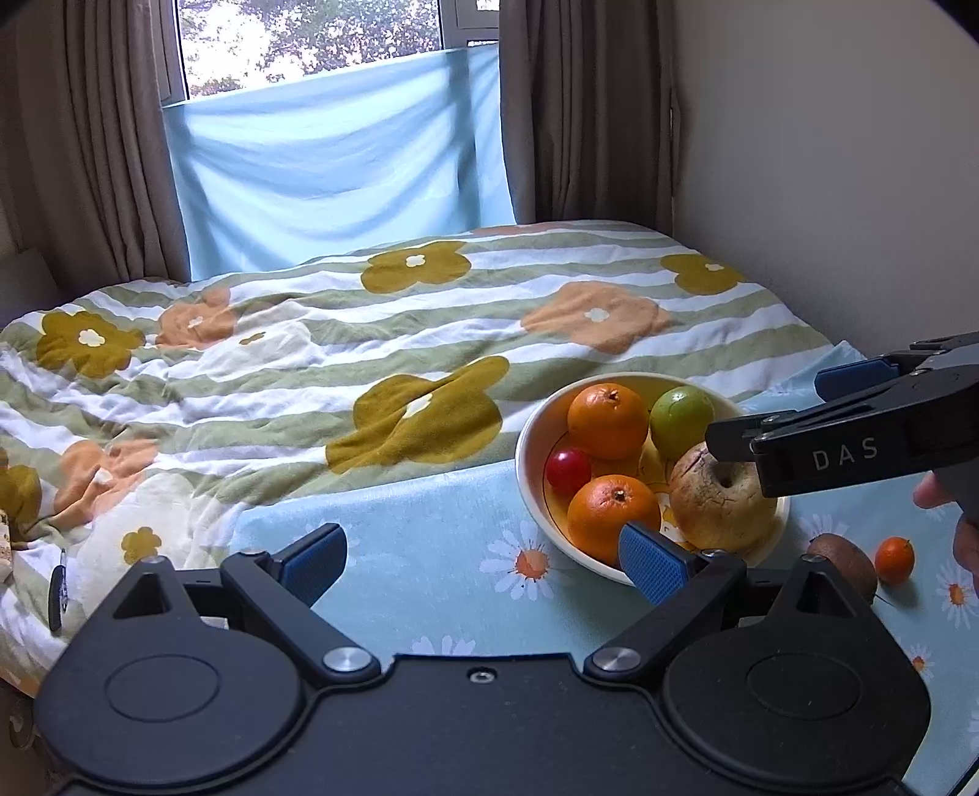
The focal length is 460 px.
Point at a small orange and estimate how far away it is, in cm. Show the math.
Location: (610, 501)
Edge pixels: (575, 546), (647, 486)
Apparent size = sqrt((647 - 575)^2 + (546 - 486)^2) = 94 px
Actual size: about 5.7 cm
Distance = focal length * actual size / apparent size = 460 * 5.7 / 94 = 27.9 cm
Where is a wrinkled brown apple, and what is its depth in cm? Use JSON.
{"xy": [719, 504], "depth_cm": 23.7}
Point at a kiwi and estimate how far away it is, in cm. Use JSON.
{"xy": [841, 551], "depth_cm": 22.3}
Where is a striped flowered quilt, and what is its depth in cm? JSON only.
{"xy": [158, 410], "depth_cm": 74.9}
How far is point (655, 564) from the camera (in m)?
0.112
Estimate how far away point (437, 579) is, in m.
0.281
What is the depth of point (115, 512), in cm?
52.7
